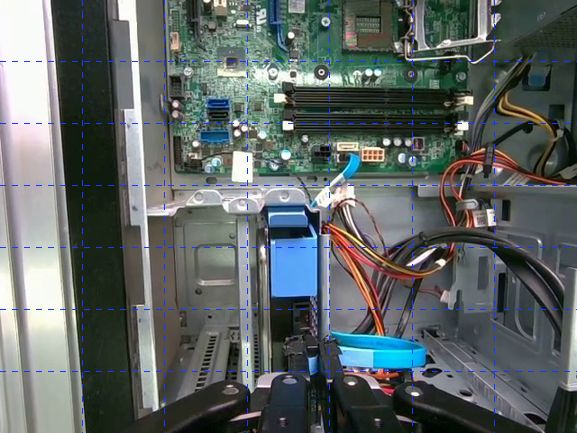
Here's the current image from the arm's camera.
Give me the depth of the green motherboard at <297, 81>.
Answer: 291 millimeters, roughly.
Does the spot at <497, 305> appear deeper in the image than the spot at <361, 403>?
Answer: yes
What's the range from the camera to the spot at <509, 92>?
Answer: I'd estimate 318 millimeters.
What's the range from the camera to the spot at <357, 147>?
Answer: The depth is 296 millimeters.
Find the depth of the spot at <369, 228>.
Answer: Somewhere near 319 millimeters.
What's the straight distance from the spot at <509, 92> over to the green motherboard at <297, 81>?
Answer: Roughly 194 millimeters.
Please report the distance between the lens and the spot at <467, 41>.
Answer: 281 millimeters or so.
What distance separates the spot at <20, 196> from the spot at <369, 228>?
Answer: The distance is about 300 millimeters.
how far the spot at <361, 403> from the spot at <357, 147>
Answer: They're about 229 millimeters apart.
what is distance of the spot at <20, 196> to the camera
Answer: I'd estimate 297 millimeters.
